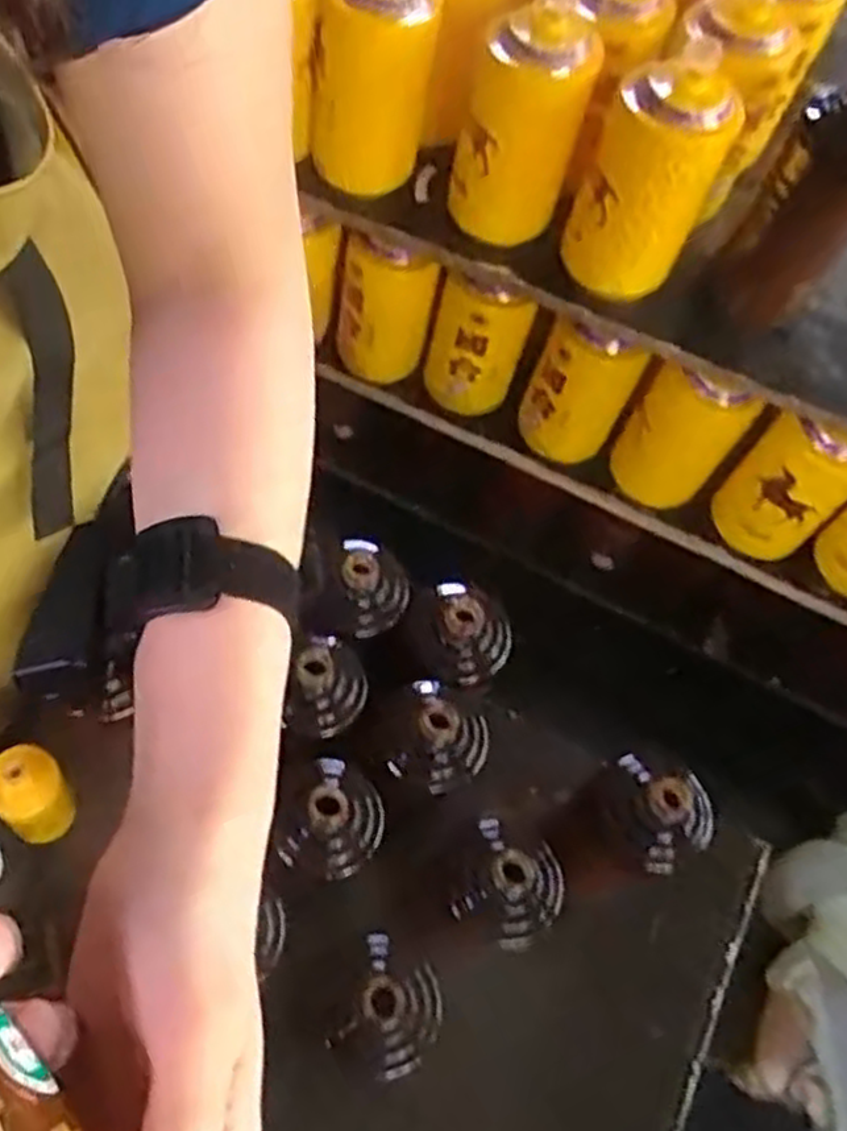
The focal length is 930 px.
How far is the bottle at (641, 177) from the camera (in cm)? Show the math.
Endpoints: (714, 51), (593, 296)
Physical size ≈ 20.5 cm
Size in the image = sqrt((714 - 593)^2 + (296 - 51)^2) = 273 px
Depth = focal length * physical size / size in the image = 930 * 20.5 / 273 = 69.8 cm
